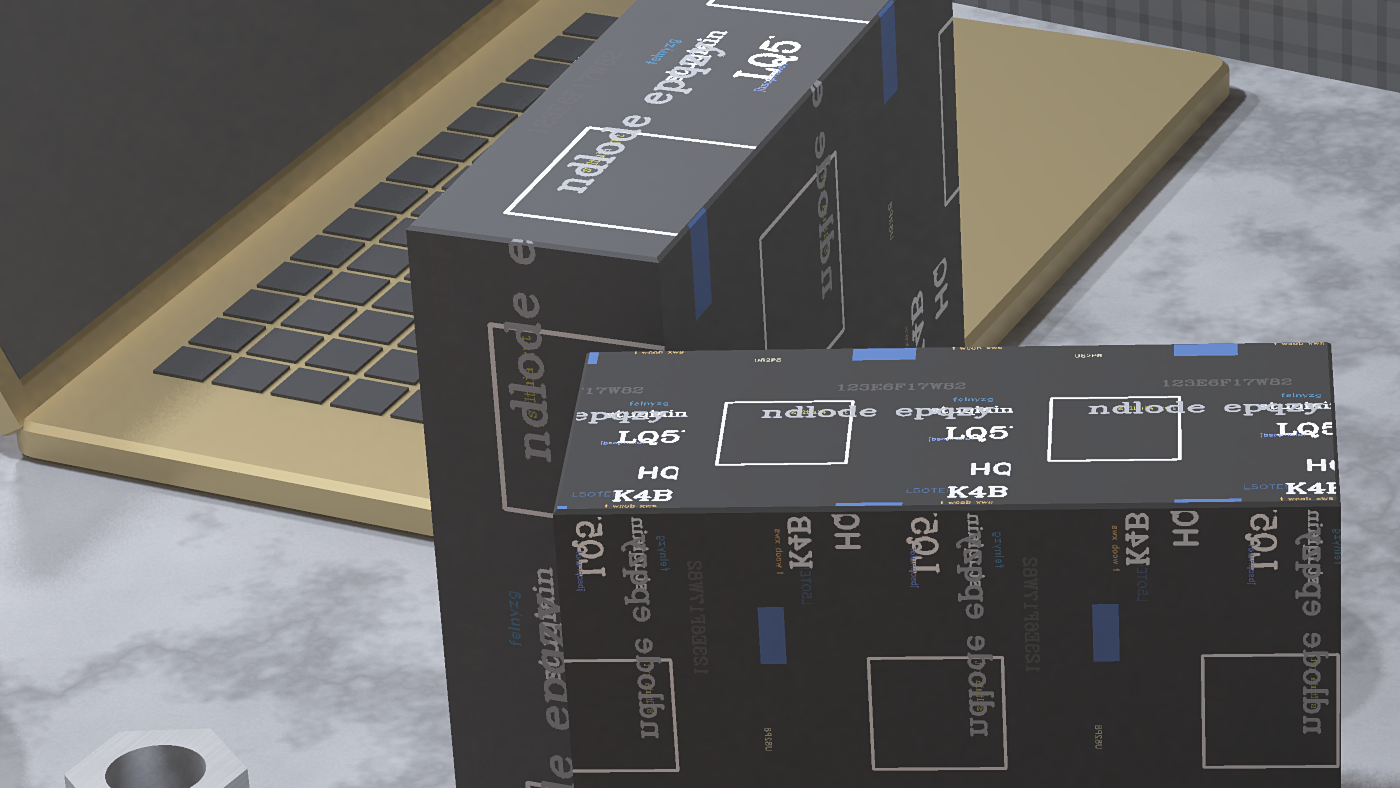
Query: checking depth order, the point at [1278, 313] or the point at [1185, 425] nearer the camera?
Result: Between the point at [1278, 313] and the point at [1185, 425], the one that comes first in depth is the point at [1185, 425].
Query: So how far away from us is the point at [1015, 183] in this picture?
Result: The camera sees the point at [1015, 183] at a depth of 1.56 m.
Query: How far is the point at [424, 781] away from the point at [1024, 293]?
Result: The point at [424, 781] and the point at [1024, 293] sit about 0.28 m from each other.
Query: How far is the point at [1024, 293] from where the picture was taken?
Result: The point at [1024, 293] appears at a camera distance of 1.50 m.
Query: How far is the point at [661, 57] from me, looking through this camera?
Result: The point at [661, 57] appears at a camera distance of 1.16 m.
